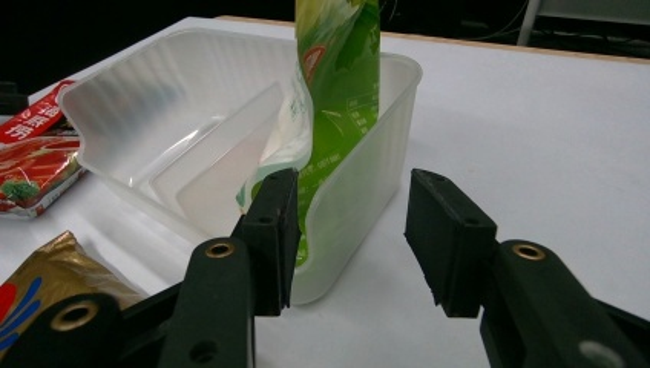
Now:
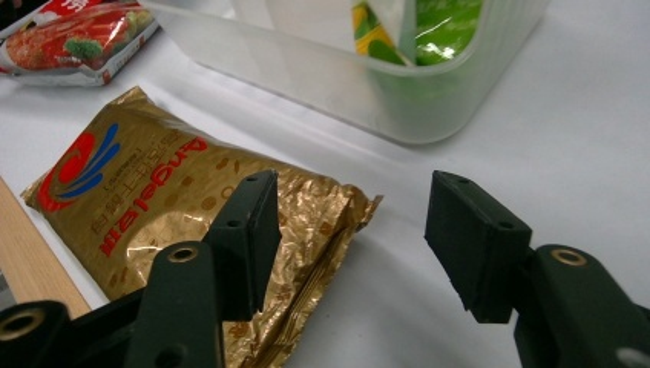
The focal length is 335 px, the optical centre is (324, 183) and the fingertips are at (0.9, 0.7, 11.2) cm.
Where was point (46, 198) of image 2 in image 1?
out of view
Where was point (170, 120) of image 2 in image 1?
[96, 273]
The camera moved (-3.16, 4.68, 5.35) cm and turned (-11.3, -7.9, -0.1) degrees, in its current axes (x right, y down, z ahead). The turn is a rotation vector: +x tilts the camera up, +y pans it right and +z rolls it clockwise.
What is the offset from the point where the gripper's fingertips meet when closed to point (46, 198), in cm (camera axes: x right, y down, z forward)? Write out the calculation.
Match in image 1: out of view, so can't triangulate
Depth ≈ 17.6 cm
Right of the camera ≈ -14.8 cm
Down from the camera ≈ 0.8 cm
From the fingertips = (right, down, depth) - fingertips = (-14.8, 0.8, 17.6) - (0.9, 0.7, 11.2) = (-15.7, 0.1, 6.4) cm
Between the fingers? no
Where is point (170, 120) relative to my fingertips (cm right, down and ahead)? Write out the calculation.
Match in image 1: (96, 273)
Lens distortion: small
Without the rotation = (96, 273) rotated by (11.3, 7.9, 0.1) degrees = (164, 200)
Disparity in y = 200 - 120 = 80 px
Pixels from centre = 200 - 183 = 17 px
Depth = (focal length × move down - pixels from centre × move ahead) / disparity = (335 × 4.68 - 17 × 5.35) / 80 = (1567.8 - 90.95) / 80 = 1476.85 / 80 = 18.5 cm
Right of the camera = (x - centre x) × depth / focal length = (170 - 324) × 18.5 / 335 = -8.5 cm
Down from the camera = (y - centre y) × depth / focal length = (120 - 183) × 18.5 / 335 = -3.5 cm
From the fingertips = (right, down, depth) - fingertips = (-8.5, -3.5, 18.5) - (0.9, 0.7, 11.2) = (-9.4, -4.2, 7.3) cm
Between the fingers? no
